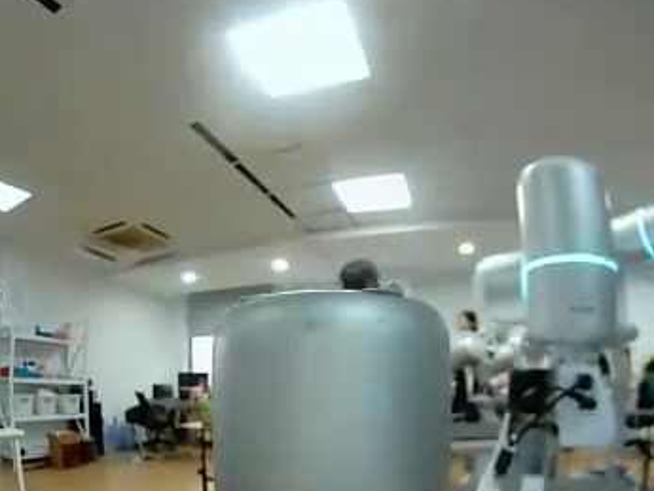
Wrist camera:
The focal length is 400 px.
Determine whether the spot at (95, 338) or the spot at (363, 152) is closer to the camera.
Answer:
The spot at (363, 152)
Determine whether the spot at (380, 21) or the spot at (84, 355) is closer to the camera.
Answer:
The spot at (380, 21)
Determine whether the spot at (99, 433) or the spot at (590, 256) is closer to the camera.
Answer:
The spot at (590, 256)
